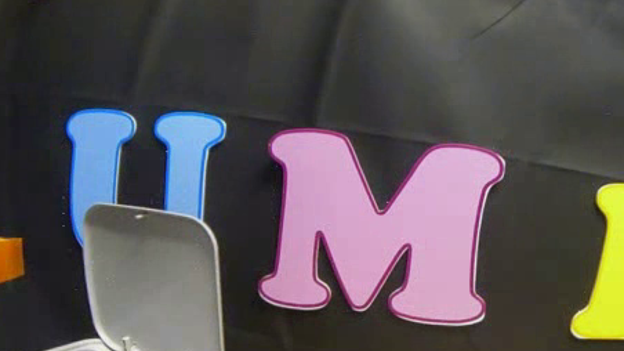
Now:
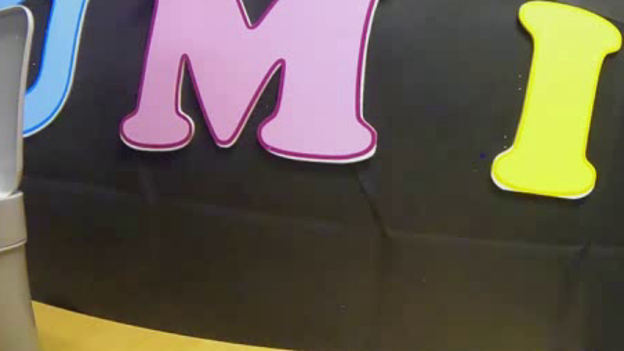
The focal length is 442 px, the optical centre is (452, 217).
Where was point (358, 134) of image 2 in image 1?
[471, 304]
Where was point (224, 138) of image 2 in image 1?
[358, 304]
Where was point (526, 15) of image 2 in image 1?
[602, 199]
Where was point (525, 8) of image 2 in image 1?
[601, 192]
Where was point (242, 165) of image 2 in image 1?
[372, 323]
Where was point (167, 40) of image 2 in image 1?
[300, 215]
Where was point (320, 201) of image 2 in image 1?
[437, 350]
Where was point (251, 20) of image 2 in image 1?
[379, 205]
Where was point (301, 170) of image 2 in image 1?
[423, 329]
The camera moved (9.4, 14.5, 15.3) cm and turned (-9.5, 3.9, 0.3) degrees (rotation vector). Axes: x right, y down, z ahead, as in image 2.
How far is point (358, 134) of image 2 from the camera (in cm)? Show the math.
Match in image 1: (471, 304)
Lens distortion: too large to triangulate
Depth ≈ 50.6 cm
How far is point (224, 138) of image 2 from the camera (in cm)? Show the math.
Match in image 1: (358, 304)
Lens distortion: too large to triangulate
Depth ≈ 47.4 cm
